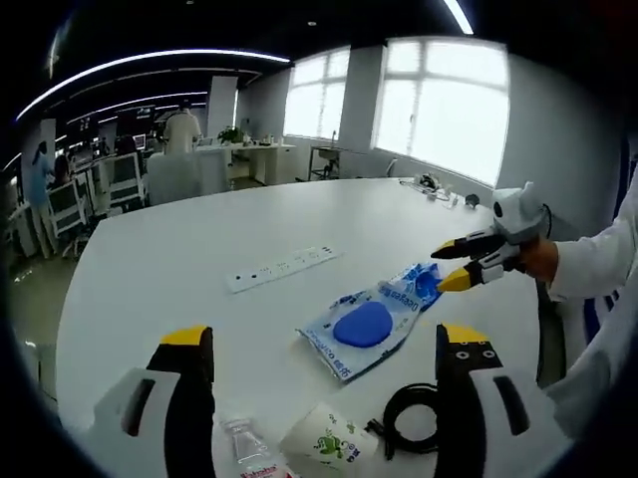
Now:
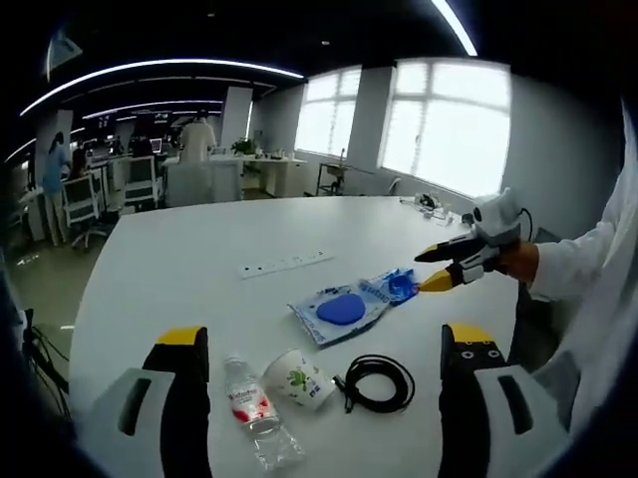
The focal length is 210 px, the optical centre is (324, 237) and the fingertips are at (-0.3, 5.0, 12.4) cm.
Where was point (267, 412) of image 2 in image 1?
out of view
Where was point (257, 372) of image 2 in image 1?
[274, 435]
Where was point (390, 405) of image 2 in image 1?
[432, 442]
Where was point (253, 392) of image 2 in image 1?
[272, 470]
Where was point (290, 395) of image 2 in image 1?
[321, 462]
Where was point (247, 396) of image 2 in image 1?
[265, 476]
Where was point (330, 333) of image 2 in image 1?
[355, 361]
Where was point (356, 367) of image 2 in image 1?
[393, 403]
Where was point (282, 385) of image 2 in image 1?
[309, 453]
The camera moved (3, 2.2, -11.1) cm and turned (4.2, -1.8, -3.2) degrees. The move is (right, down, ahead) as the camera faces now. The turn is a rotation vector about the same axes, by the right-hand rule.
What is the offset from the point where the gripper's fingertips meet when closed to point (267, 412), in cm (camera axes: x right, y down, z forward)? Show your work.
Match in image 1: out of view, so can't triangulate
Depth ~ 16.6 cm
Right of the camera ~ -6.4 cm
Down from the camera ~ 19.6 cm
From the fingertips = (right, down, depth) - fingertips = (-6.4, 19.6, 16.6) - (-0.3, 5.0, 12.4) = (-6.1, 14.6, 4.2) cm
Would closing now pinch that exact spot? no
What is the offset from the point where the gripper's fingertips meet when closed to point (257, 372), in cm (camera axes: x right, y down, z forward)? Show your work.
Match in image 1: (274, 435)
Lens distortion: too large to triangulate
Depth ~ 26.0 cm
Right of the camera ~ -10.2 cm
Down from the camera ~ 20.8 cm
From the fingertips = (right, down, depth) - fingertips = (-10.2, 20.8, 26.0) - (-0.3, 5.0, 12.4) = (-9.9, 15.8, 13.6) cm
Would closing now pinch that exact spot? no
